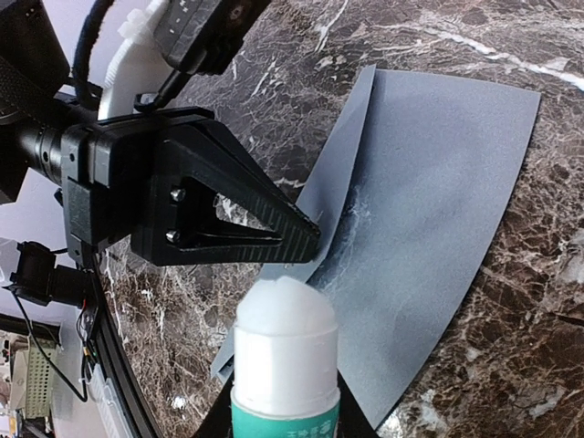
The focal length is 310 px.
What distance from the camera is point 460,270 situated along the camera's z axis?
0.110 meters

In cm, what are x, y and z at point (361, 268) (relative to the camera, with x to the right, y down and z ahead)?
(3.6, 2.3, 14.0)

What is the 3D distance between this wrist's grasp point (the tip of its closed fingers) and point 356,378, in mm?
48

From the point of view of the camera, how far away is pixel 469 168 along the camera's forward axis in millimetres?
118

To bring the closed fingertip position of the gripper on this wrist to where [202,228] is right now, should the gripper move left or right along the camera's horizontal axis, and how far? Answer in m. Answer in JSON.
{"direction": "left", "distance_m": 0.041}

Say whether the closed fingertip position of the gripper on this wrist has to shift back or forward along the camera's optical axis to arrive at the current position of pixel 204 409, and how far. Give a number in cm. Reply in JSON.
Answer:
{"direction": "back", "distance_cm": 2.7}

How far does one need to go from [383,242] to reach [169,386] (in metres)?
0.209

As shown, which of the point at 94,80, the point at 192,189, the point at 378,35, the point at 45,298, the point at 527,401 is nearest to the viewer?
the point at 527,401

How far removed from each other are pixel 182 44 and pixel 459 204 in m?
0.129

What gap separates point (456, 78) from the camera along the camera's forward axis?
13.2 cm

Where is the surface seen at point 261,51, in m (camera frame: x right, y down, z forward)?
(-0.022, -0.168, 0.281)

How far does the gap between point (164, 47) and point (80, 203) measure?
0.071m

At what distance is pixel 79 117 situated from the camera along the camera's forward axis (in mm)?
138

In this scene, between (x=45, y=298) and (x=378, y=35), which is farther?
(x=45, y=298)

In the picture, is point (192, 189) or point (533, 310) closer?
point (533, 310)

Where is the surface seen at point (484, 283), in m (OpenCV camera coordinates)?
(0.078, 0.025, 0.103)

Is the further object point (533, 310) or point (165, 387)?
point (165, 387)

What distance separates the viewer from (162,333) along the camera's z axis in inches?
9.83

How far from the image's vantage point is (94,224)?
11.1 centimetres

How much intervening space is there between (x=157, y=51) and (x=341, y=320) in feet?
0.481

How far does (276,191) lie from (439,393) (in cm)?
11.0

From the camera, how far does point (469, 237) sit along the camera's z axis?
11.1 cm

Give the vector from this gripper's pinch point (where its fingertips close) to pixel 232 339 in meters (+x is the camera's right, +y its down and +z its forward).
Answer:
(-0.032, 0.023, 0.090)

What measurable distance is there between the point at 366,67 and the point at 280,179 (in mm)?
91

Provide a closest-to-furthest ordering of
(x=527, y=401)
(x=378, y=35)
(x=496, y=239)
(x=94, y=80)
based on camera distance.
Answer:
(x=527, y=401) → (x=496, y=239) → (x=378, y=35) → (x=94, y=80)

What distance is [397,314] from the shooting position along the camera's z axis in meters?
0.122

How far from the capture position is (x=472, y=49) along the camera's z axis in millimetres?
130
